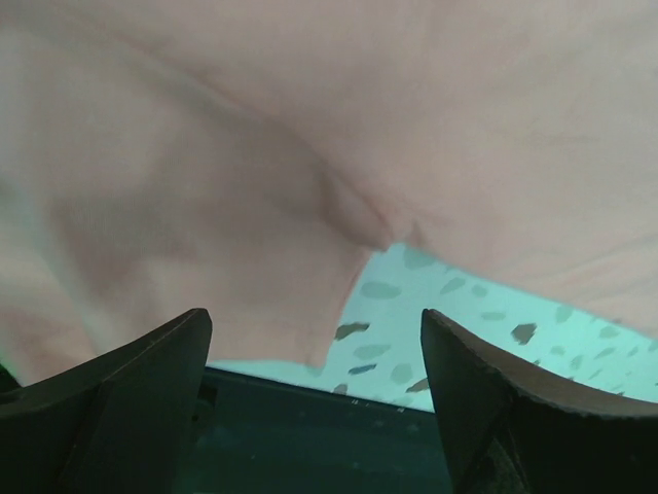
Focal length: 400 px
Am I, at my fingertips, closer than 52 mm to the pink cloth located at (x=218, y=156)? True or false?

False

